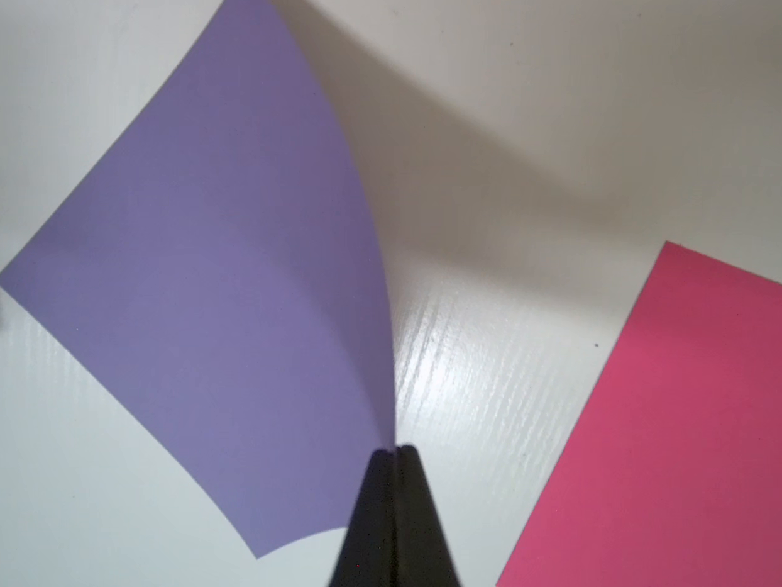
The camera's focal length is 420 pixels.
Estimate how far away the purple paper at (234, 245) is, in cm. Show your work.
Physical size ≈ 13.2 cm
Opposite edges: (126, 130), (394, 414)
Size in pixels = sqrt((394 - 126)^2 + (414 - 130)^2) = 390 px
Depth = focal length * physical size / size in pixels = 420 * 13.2 / 390 = 14.2 cm
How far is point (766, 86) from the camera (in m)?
0.125
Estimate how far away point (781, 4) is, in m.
0.121
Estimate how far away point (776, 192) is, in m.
0.131
